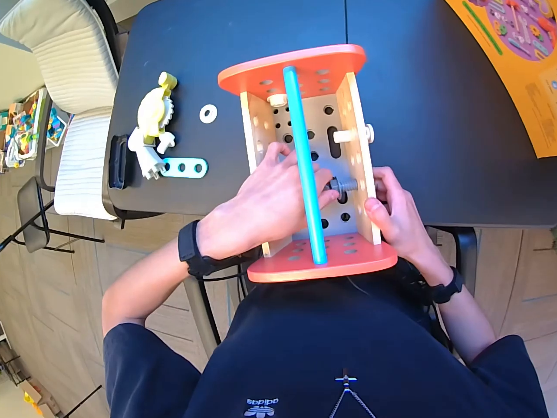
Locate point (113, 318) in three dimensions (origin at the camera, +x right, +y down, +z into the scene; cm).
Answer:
(-22.4, 14.5, 28.5)

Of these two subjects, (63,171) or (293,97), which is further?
(63,171)

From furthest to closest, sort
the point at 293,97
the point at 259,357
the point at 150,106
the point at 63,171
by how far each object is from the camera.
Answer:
1. the point at 63,171
2. the point at 150,106
3. the point at 259,357
4. the point at 293,97

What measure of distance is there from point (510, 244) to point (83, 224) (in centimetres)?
246.9

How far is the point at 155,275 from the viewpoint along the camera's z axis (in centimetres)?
28.7

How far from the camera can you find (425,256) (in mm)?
325

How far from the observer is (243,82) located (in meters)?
0.328

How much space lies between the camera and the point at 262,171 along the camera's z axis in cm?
32.2

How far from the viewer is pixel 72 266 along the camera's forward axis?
148.0 cm

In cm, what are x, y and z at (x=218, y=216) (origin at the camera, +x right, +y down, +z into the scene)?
(-6.7, 0.8, 29.0)

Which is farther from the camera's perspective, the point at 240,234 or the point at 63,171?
the point at 63,171

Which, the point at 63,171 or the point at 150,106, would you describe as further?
the point at 63,171

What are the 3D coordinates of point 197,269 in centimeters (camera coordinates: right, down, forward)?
(-9.1, 6.8, 28.5)

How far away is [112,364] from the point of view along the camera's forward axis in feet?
0.756

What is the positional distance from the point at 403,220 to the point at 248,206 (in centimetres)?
20.1

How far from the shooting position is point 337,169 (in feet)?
1.301

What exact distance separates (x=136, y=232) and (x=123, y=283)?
3.951 feet

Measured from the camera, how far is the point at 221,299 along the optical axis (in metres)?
1.254

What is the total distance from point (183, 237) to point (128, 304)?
0.123 metres

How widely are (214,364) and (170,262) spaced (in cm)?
15.0

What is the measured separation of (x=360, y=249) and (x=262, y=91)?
24.6cm

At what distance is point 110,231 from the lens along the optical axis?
54.49 inches

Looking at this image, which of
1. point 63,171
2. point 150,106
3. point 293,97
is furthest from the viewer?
point 63,171
